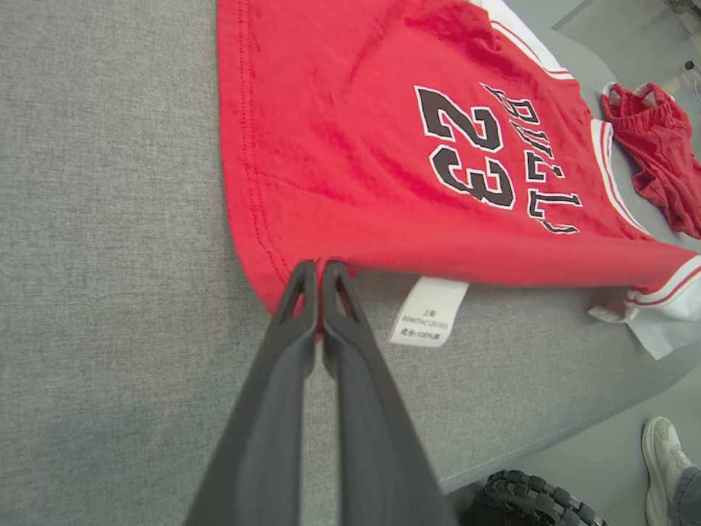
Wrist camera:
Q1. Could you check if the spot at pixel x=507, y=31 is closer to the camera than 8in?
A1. no

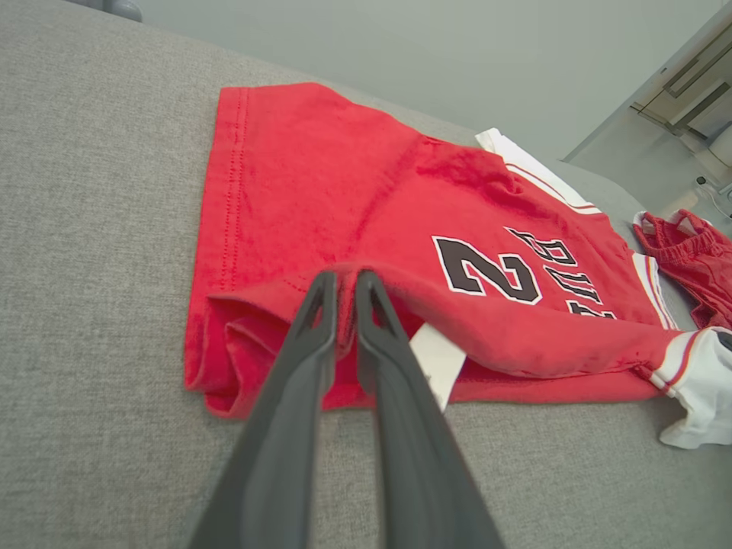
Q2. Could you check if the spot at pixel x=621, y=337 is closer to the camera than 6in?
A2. no

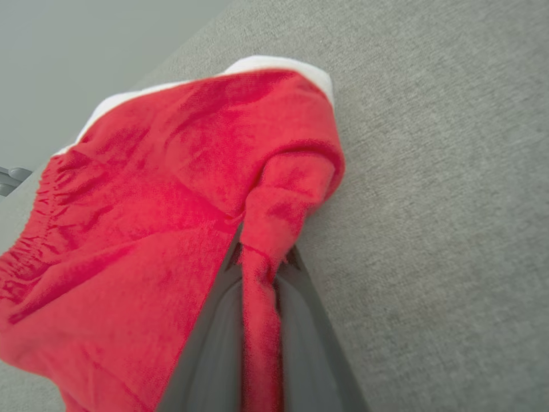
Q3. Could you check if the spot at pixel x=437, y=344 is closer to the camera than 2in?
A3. no

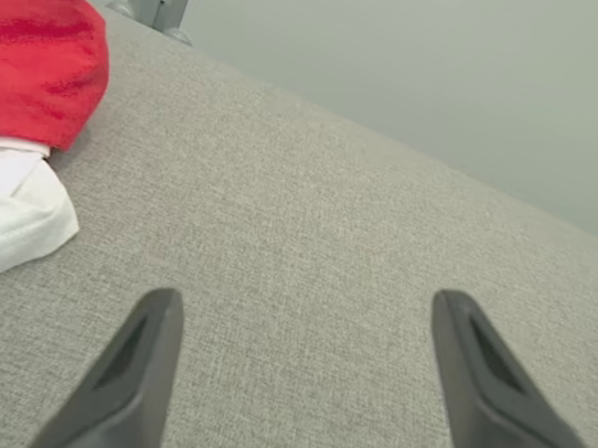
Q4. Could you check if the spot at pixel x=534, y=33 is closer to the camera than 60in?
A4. yes

